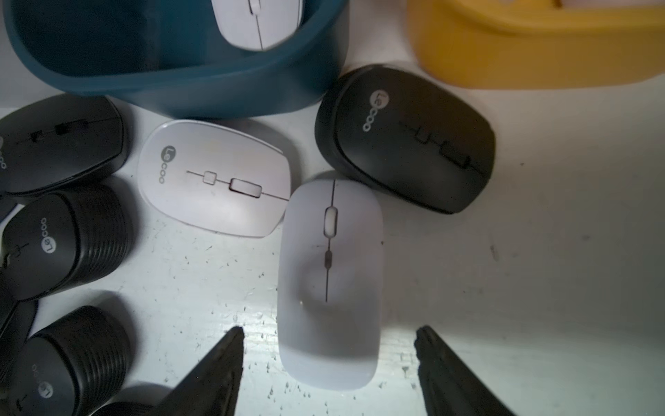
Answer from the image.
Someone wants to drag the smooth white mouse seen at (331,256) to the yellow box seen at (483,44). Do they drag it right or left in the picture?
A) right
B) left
A)
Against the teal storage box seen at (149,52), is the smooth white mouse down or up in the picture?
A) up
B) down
B)
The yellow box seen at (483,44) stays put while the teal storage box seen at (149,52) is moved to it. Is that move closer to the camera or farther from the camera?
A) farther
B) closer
B)
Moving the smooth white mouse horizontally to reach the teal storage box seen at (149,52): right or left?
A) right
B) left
B)
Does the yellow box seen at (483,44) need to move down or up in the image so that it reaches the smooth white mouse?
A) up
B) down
B)
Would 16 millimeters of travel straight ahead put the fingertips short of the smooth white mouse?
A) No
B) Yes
B)
